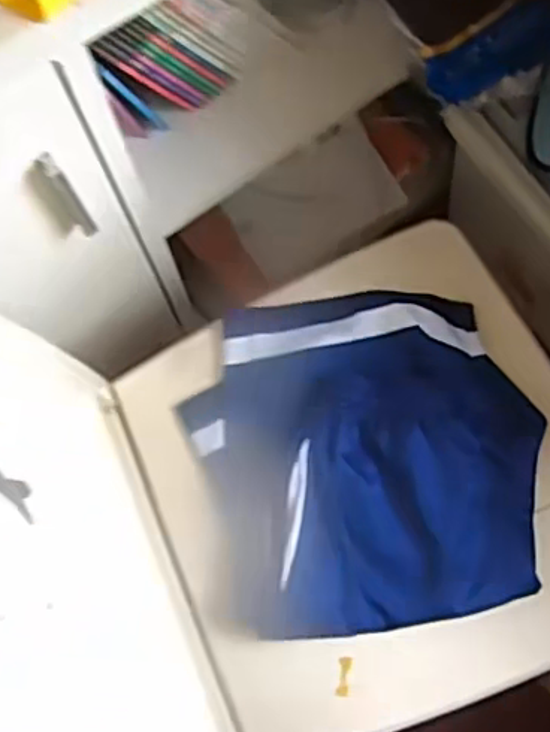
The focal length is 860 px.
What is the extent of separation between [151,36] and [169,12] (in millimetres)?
27

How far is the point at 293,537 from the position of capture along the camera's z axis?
2.465ft

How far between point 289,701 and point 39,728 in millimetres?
360

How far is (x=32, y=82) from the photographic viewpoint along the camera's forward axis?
58.5cm

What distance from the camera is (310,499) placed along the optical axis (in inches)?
29.98

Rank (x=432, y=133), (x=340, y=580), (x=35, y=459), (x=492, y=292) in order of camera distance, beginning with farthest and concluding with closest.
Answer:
(x=432, y=133) > (x=492, y=292) > (x=340, y=580) > (x=35, y=459)

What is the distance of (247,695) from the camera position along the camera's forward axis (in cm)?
77.4

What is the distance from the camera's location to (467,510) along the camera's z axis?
769 mm

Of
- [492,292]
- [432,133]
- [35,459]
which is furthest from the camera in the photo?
[432,133]

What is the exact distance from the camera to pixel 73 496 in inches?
24.33

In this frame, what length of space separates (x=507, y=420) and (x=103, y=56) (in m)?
0.489

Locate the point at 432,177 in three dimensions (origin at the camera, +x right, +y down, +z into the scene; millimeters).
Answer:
(221, -265, 1179)

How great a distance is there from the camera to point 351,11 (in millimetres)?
945

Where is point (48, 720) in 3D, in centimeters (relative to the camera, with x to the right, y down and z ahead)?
(-11.6, 18.3, 46.7)

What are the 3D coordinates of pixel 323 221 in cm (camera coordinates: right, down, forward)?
(6.5, -19.4, 114.1)

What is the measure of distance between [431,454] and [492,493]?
0.065 m

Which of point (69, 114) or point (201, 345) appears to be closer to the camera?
point (69, 114)

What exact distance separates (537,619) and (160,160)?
22.76 inches

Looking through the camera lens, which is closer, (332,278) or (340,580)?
(340,580)

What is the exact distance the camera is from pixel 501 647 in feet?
2.513

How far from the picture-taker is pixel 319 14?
3.009ft

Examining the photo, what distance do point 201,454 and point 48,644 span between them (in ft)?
1.139

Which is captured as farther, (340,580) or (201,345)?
(201,345)
